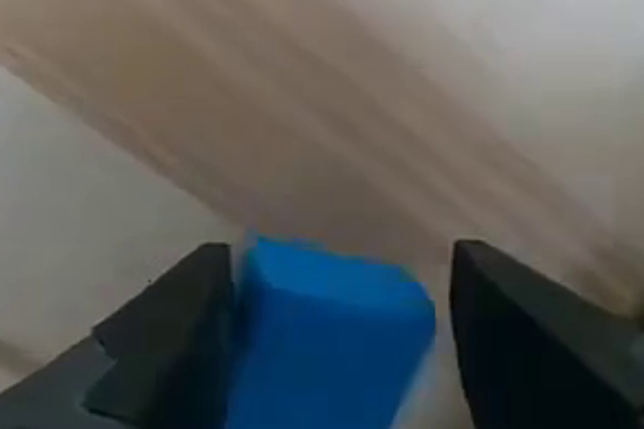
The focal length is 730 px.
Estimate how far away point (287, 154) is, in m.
0.104
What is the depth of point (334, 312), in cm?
9.2
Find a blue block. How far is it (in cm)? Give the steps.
Location: (334, 312)
Opposite edges: (231, 393), (394, 416)
Apparent size = √((394 − 231)² + (416 − 393)²) = 165 px
Real size ≈ 2.2 cm
Depth = focal length × real size / apparent size = 730 × 2.2 / 165 = 9.7 cm
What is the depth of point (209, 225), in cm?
10.7
